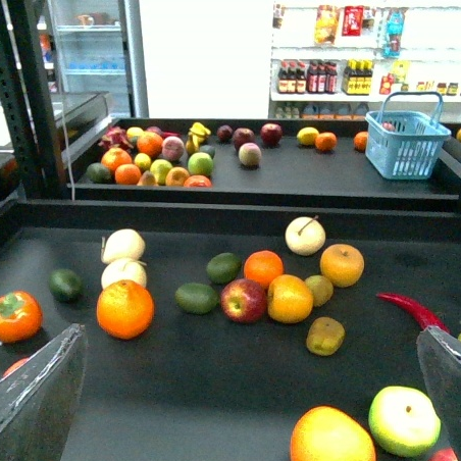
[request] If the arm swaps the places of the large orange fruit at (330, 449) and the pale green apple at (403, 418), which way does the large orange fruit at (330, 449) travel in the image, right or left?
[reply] right
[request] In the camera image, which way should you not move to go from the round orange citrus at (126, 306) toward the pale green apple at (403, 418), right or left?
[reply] left
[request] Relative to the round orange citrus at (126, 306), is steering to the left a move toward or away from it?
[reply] toward
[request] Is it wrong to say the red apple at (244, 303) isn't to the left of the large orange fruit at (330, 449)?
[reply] yes
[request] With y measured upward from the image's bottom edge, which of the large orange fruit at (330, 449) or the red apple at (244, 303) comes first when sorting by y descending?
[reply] the red apple
